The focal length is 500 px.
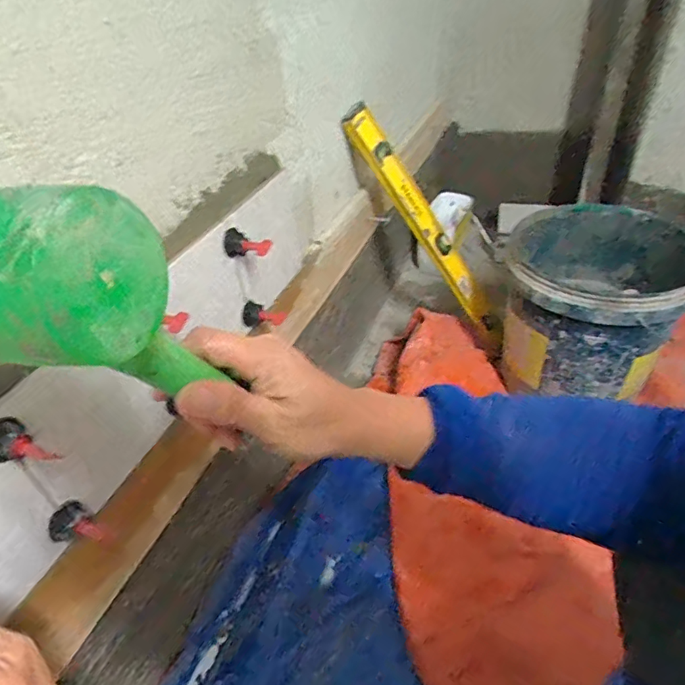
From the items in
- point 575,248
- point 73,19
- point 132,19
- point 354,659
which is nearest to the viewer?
point 73,19

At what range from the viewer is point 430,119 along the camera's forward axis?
4.233 ft

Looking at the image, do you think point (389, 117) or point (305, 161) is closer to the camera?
point (305, 161)

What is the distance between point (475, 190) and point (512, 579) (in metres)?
1.24

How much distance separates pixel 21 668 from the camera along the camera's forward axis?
0.26 m

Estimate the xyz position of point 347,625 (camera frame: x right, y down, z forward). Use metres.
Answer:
(0.007, 0.400, 0.712)

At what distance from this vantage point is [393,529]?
0.80 meters

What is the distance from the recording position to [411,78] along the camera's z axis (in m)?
1.17

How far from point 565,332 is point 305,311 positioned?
437 millimetres

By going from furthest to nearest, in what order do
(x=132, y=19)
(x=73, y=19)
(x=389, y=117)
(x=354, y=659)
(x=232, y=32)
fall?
(x=389, y=117) > (x=354, y=659) > (x=232, y=32) > (x=132, y=19) > (x=73, y=19)

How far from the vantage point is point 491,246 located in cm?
139.5

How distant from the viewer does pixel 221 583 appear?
750mm

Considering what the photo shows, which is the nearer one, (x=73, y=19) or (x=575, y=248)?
(x=73, y=19)

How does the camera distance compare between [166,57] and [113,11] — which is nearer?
[113,11]

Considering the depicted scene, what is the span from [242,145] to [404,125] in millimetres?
857

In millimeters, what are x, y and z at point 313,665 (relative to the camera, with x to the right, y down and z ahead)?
(-39, 435, 678)

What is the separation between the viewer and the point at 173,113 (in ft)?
1.54

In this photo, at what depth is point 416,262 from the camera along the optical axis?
4.632 ft

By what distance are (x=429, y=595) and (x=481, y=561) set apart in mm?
92

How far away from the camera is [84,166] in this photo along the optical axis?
39.4 cm

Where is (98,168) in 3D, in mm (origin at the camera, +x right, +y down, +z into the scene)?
(-197, -140, 406)

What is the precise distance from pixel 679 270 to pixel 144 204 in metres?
0.96

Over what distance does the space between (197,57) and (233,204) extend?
14.9cm
